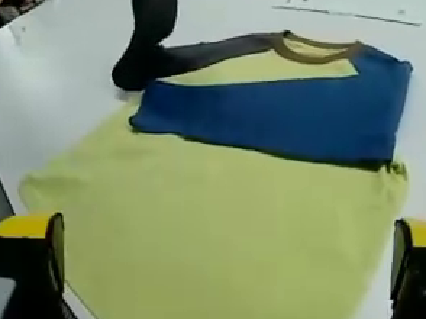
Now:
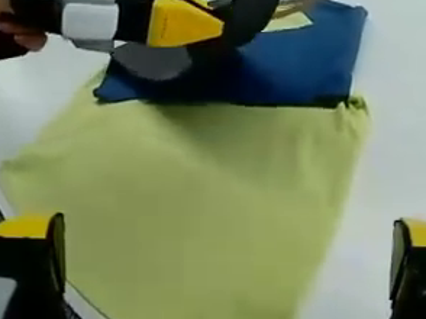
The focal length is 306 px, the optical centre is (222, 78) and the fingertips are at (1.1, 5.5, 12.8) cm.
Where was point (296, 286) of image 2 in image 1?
out of view
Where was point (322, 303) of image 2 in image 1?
out of view
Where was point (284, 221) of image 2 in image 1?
[315, 279]
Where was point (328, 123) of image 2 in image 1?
[367, 186]
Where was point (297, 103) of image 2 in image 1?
[339, 161]
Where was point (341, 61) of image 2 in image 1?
[385, 120]
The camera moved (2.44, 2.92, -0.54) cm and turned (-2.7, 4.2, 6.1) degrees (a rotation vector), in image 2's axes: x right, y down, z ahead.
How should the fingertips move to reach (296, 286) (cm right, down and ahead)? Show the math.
Same point in image 1: out of view, so can't triangulate
Estimated depth ≈ 15.0 cm
Right of the camera ≈ 4.4 cm
Down from the camera ≈ 12.6 cm
From the fingertips = (right, down, depth) - fingertips = (4.4, 12.6, 15.0) - (1.1, 5.5, 12.8) = (3.3, 7.1, 2.2) cm
Between the fingers? no
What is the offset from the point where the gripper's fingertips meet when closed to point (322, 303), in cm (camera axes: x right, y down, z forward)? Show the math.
Same point in image 1: out of view, so can't triangulate
Estimated depth ≈ 13.6 cm
Right of the camera ≈ 5.8 cm
Down from the camera ≈ 13.2 cm
From the fingertips = (right, down, depth) - fingertips = (5.8, 13.2, 13.6) - (1.1, 5.5, 12.8) = (4.7, 7.7, 0.8) cm
Between the fingers? no
